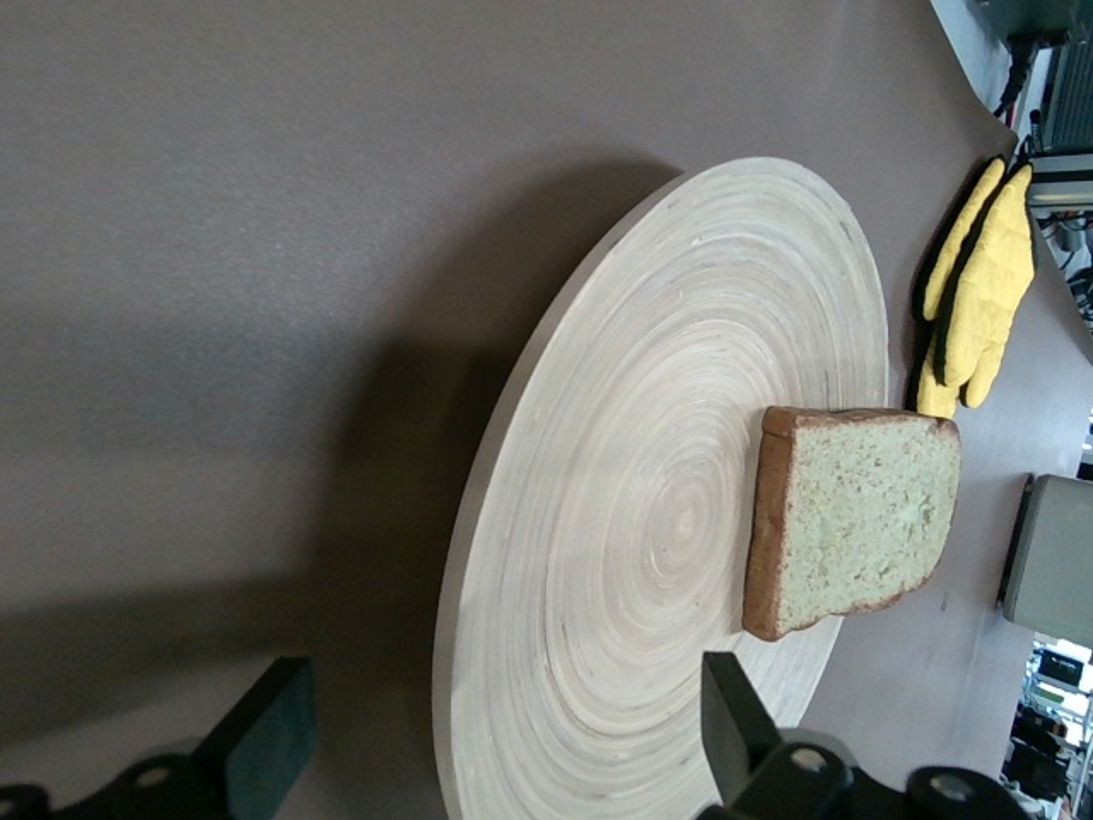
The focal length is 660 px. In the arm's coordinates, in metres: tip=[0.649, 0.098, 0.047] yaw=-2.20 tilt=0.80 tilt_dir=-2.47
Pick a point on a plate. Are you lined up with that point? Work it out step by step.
Plate: at (632, 515)
Going straight down, the gripper lands at: (469, 640)
Gap right in the image ≈ 0.094 m
Gap up in the image ≈ -0.001 m
Image right, in the arm's axes = (cos(yaw), sin(yaw)) = (cos(-2.20), sin(-2.20)) = (-0.589, -0.808)
Image up, in the arm's axes = (-sin(yaw), cos(yaw)) = (0.808, -0.589)
Move = gap right × image right + gap up × image up = 0.094 × (-0.589, -0.808) + (-0.001) × (0.808, -0.589) = (-0.056, -0.075) m
New position = tip + move = (0.649, 0.098) + (-0.056, -0.075) = (0.593, 0.023) m
Length of the move = √((-0.056)² + (-0.075)²) = 0.094 m
Lined up (within 0.02 m)? 0.094 ≥ 0.02, so no
